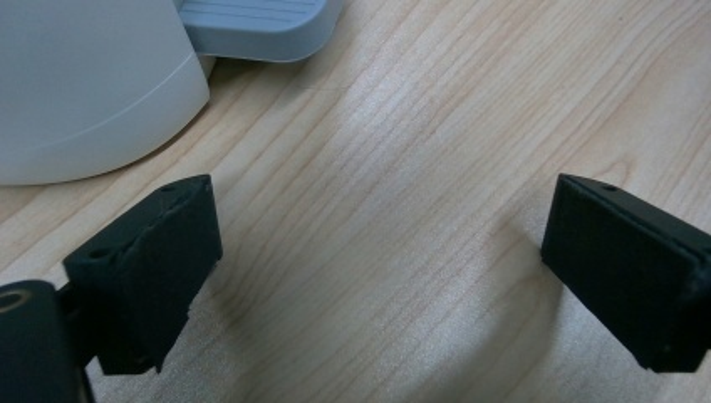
Q1. What's the distance between the pedal at (x=255, y=27) and the surface at (x=146, y=346)? [centimeters] Answer in JSON.
A1. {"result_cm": 7.5}

Q2. distance from camera to the pedal at (x=255, y=27)? [centimeters] Answer in JSON.
A2. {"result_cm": 9.0}

Q3. Tell me how far into the scene the surface at (x=146, y=346) sits, measured from the camera. [centimeters] Answer in JSON.
A3. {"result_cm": 6.3}

